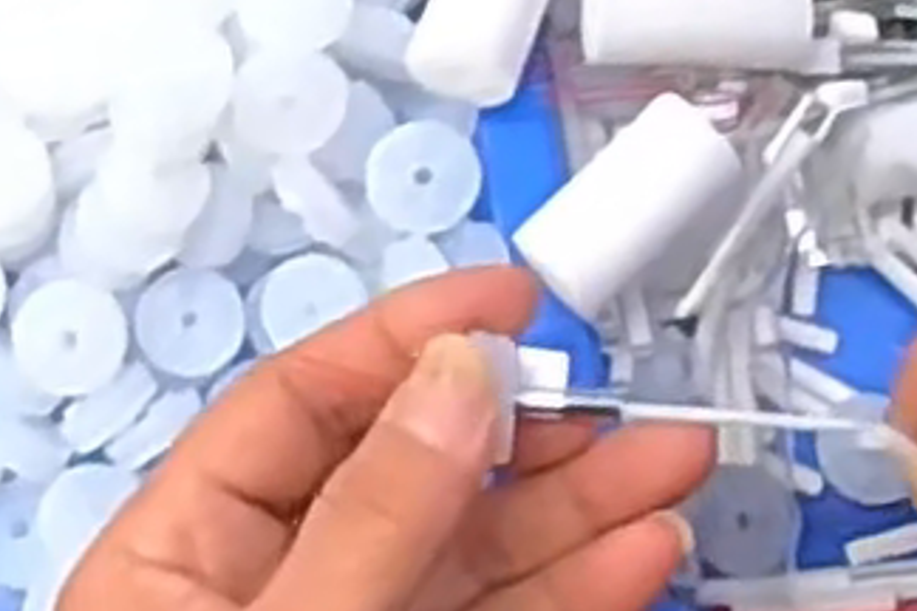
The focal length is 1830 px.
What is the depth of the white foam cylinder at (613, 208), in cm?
33.3
